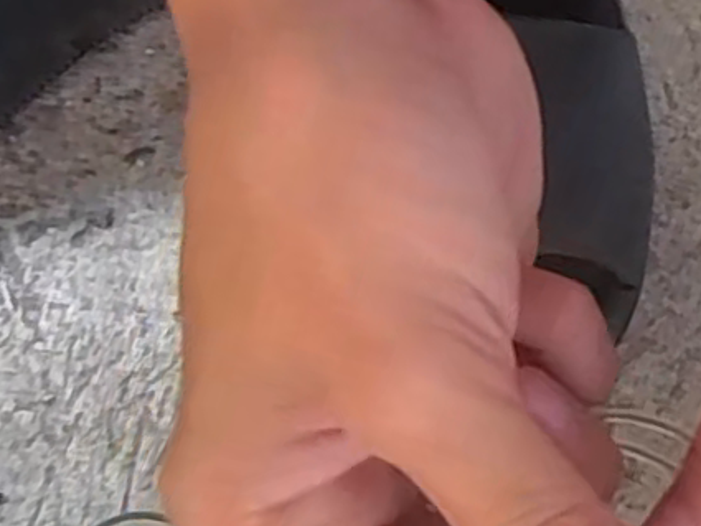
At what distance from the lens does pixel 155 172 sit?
1.384ft

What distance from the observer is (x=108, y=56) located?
456 millimetres

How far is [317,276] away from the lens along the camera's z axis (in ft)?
0.424

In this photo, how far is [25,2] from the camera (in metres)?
0.415

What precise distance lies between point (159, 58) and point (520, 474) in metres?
0.365

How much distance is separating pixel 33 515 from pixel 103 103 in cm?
18.5

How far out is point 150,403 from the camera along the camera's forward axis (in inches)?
14.61

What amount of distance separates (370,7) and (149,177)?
293 millimetres

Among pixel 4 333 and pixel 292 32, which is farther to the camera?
pixel 4 333

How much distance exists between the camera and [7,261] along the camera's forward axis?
404 millimetres

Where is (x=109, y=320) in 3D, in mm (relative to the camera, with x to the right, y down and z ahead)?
(-94, 23, 389)

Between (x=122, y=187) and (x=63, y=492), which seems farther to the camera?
(x=122, y=187)

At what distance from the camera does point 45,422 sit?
1.211 feet

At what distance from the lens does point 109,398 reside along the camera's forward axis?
373mm

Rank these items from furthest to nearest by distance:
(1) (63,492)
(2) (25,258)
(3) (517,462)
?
(2) (25,258)
(1) (63,492)
(3) (517,462)

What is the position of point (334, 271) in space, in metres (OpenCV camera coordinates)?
(-0.002, 0.001, 0.128)

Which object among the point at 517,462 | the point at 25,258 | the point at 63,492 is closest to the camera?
the point at 517,462

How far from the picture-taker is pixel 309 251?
12.9 centimetres

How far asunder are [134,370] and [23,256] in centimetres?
7.1

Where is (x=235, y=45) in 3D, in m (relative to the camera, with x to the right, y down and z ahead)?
(-0.016, -0.031, 0.141)

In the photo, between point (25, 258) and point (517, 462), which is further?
point (25, 258)

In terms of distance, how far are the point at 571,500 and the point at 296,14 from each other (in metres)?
0.077
